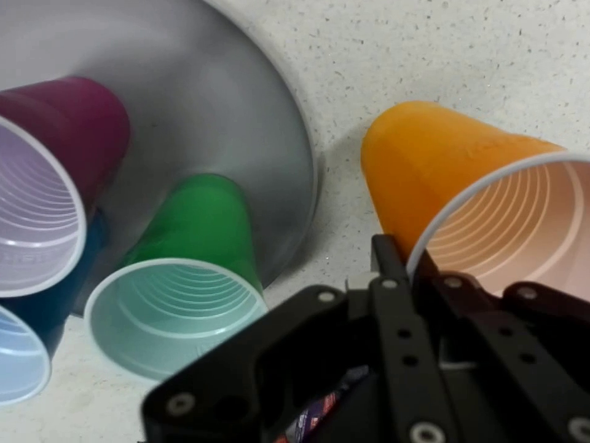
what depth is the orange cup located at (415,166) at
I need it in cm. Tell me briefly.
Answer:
The range from the camera to the orange cup located at (415,166) is 16.9 cm.
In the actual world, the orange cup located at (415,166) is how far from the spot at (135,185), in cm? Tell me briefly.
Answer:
Between the orange cup located at (415,166) and the spot at (135,185), the distance is 21.9 cm.
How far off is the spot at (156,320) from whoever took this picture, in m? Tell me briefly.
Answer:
The z-distance from the camera to the spot at (156,320) is 0.276 m.
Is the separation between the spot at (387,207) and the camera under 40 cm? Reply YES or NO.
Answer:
YES
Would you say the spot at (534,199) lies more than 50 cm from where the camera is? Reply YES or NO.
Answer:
NO
